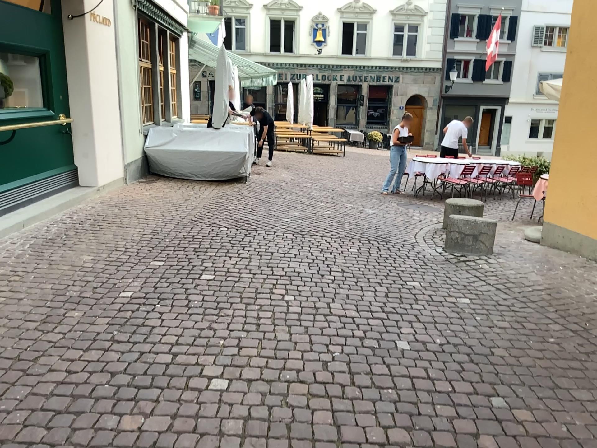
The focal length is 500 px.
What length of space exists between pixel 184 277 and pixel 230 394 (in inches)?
66.8

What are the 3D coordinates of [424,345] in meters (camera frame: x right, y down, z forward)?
(0.79, 0.73, 2.99)

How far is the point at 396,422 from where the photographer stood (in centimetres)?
224

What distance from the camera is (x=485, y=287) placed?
4.10m

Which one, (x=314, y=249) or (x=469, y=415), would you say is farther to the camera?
(x=314, y=249)

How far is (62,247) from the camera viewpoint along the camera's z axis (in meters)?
4.51

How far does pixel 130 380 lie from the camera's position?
2.47m

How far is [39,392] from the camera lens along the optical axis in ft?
7.70

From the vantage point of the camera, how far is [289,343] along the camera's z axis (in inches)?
116

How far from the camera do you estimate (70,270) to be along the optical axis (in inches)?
155

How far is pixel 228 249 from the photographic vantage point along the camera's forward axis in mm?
4770

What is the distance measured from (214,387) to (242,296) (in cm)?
122

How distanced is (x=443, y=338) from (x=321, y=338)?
30.1 inches

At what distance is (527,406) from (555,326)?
115 centimetres

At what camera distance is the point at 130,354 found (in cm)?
271

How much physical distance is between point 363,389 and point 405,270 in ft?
6.84

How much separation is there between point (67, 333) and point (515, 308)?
306 cm

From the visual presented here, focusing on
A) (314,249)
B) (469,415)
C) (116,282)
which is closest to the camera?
(469,415)

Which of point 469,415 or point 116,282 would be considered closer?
point 469,415

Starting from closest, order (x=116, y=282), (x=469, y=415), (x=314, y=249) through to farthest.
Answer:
1. (x=469, y=415)
2. (x=116, y=282)
3. (x=314, y=249)

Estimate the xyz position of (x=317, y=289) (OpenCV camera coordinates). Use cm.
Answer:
(18, 50, 384)

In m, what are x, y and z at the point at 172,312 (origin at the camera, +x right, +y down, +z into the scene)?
(-0.80, 0.58, 3.27)
